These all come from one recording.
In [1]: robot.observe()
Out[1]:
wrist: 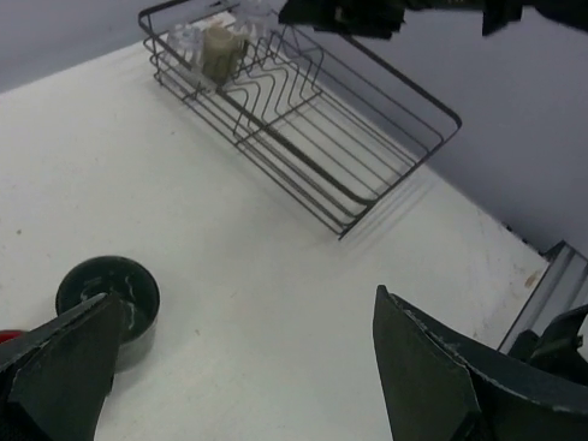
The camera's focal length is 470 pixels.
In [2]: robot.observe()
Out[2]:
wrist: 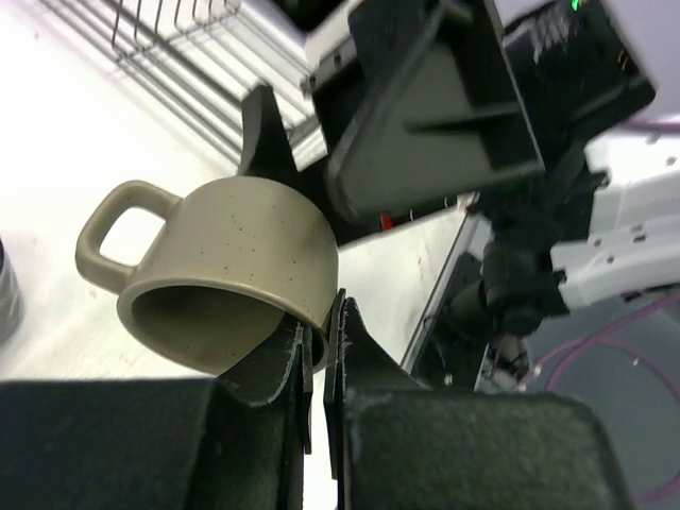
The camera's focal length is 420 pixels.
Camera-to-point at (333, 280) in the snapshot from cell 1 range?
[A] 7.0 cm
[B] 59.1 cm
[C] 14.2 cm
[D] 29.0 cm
B
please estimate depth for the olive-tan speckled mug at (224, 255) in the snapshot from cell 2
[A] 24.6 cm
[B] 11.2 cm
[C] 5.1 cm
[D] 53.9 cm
B
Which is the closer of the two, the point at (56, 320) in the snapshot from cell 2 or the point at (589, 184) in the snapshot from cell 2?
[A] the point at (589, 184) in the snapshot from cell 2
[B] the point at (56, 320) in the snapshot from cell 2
A
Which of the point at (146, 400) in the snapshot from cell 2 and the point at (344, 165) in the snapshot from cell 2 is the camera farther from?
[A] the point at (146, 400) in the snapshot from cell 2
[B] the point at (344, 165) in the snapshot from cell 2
B
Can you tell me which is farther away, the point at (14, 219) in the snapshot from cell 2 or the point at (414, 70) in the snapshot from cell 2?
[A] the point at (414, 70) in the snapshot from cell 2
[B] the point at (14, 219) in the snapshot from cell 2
B
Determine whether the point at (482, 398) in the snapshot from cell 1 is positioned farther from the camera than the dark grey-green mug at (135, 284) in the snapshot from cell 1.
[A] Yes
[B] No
B
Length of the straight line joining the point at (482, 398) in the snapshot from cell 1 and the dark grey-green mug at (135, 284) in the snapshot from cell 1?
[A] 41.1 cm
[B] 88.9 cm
A
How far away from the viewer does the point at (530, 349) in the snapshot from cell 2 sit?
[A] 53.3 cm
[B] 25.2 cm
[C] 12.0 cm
A
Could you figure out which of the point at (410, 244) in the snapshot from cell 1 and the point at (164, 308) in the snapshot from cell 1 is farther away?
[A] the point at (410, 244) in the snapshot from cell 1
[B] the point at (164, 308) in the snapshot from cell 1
A
